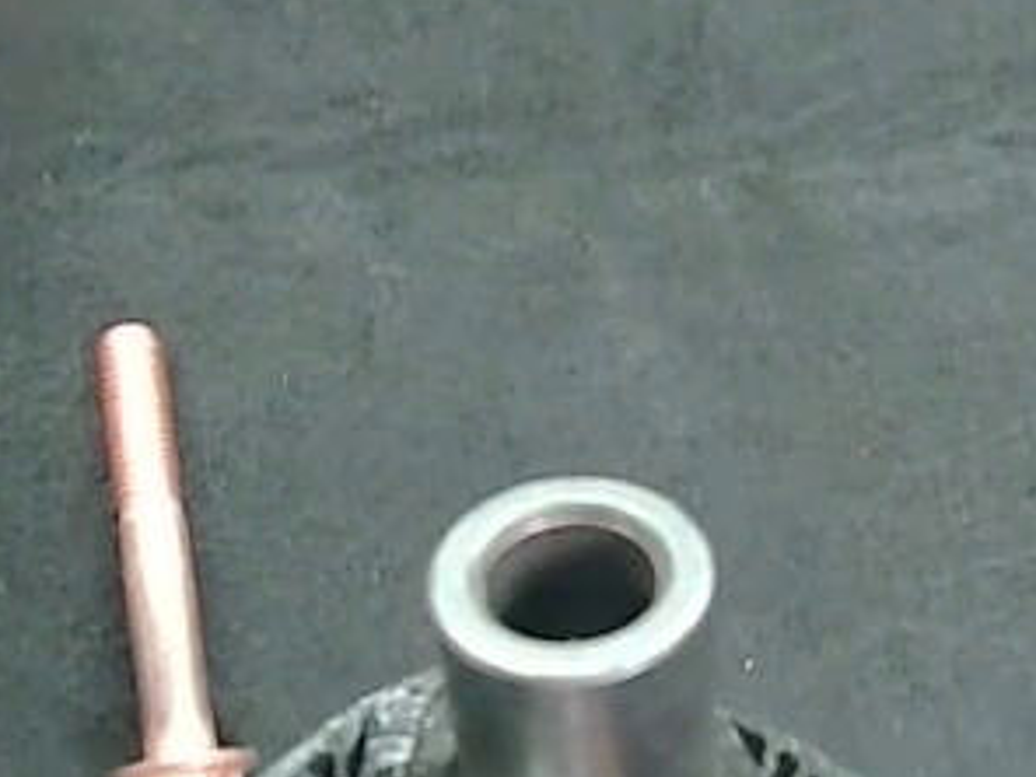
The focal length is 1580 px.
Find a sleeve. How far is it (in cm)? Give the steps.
Pixel: (579, 729)
Opposite edges: (456, 733), (715, 733)
Size in pixels = 715 - 456 = 259 px
Actual size ≈ 1.8 cm
Depth = focal length * actual size / size in pixels = 1580 * 1.8 / 259 = 11.0 cm
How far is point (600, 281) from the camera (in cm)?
26.0
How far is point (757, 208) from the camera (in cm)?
26.6
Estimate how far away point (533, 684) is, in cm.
10.3
